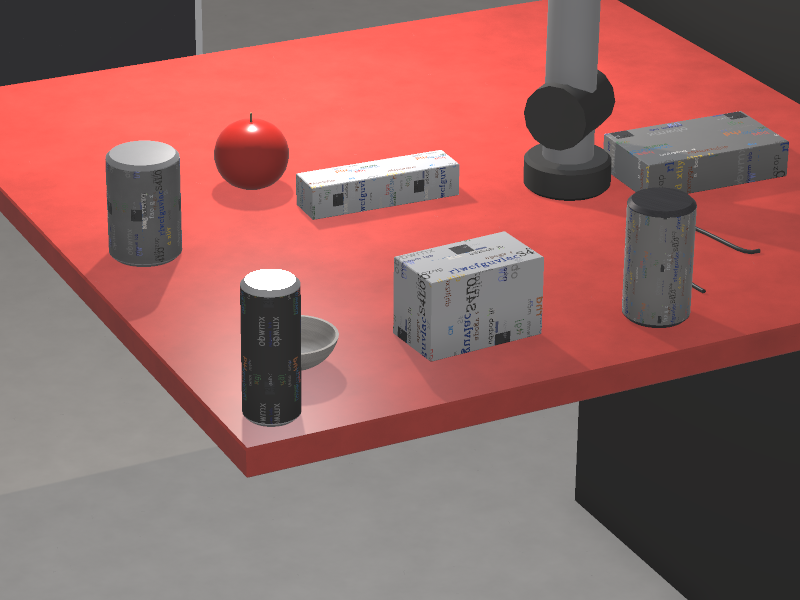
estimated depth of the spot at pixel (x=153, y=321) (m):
2.60
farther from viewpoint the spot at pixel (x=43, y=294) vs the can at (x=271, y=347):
spot at pixel (x=43, y=294)
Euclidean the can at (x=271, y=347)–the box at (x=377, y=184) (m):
0.51
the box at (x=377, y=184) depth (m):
2.84
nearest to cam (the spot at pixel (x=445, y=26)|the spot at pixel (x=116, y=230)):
spot at pixel (x=116, y=230)
